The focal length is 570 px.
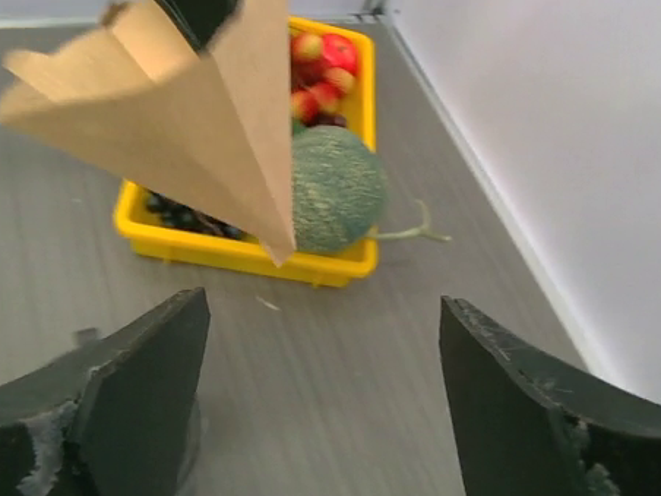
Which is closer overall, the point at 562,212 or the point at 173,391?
the point at 173,391

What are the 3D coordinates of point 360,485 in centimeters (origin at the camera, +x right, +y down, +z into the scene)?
(2.6, 20.7, 50.2)

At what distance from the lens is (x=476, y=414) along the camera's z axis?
0.371ft

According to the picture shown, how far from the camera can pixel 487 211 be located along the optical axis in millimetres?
727

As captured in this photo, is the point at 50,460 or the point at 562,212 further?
the point at 562,212

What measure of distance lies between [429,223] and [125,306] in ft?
1.166

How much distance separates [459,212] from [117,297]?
1.348 feet

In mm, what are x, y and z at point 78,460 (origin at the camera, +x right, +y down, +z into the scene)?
(-34, 28, 76)

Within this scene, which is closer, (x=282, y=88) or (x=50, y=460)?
(x=50, y=460)

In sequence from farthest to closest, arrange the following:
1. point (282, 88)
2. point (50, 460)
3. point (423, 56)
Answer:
point (423, 56)
point (282, 88)
point (50, 460)

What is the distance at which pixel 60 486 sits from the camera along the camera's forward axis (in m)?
0.071

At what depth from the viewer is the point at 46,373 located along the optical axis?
9.1 centimetres

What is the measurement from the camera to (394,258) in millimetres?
645

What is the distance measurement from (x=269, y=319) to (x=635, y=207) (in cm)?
39.0

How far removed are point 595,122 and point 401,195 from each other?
0.754 ft

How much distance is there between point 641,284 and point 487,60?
13.39 inches

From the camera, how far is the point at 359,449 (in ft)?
1.700

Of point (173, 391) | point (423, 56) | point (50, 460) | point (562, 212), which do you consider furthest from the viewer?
point (423, 56)

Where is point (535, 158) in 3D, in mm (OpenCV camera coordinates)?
(251, -109, 696)

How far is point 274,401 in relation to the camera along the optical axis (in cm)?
52.2

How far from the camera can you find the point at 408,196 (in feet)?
2.307

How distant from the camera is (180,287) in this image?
21.95 inches
